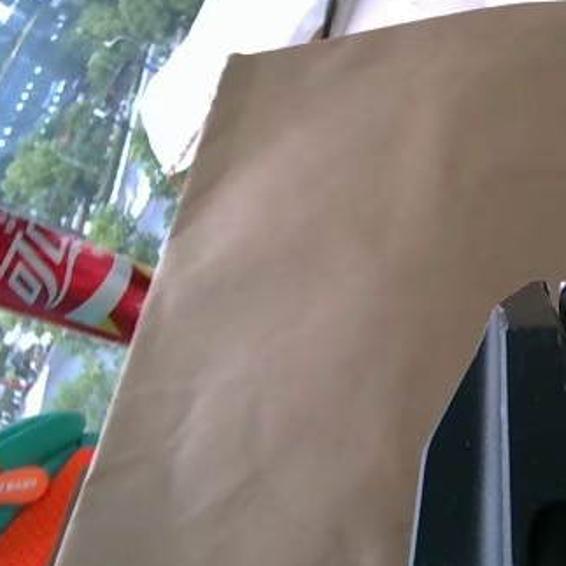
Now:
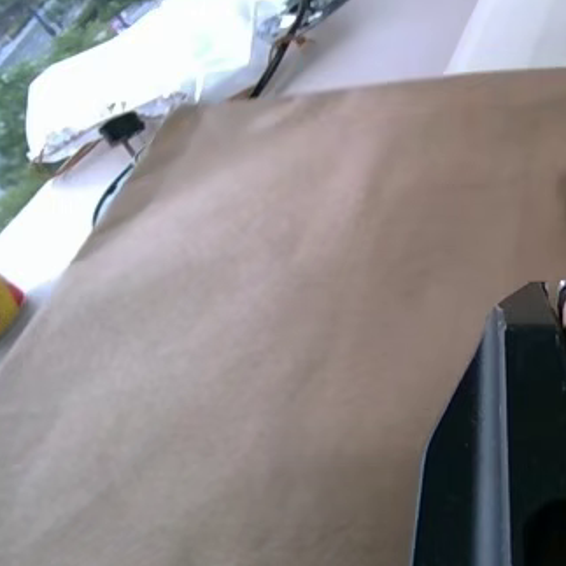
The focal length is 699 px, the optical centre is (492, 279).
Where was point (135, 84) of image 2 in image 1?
hidden
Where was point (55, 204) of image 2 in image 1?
hidden
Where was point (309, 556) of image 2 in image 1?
out of view
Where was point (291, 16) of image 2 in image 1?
out of view
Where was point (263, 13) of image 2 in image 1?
out of view
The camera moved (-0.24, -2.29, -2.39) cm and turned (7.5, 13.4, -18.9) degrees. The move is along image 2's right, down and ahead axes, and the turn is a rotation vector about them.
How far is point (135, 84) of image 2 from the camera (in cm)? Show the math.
In image 1: hidden, so can't triangulate
Depth by eye ≈ 51.8 cm
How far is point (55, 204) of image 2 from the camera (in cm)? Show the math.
In image 1: hidden, so can't triangulate
Depth by eye ≈ 56.0 cm
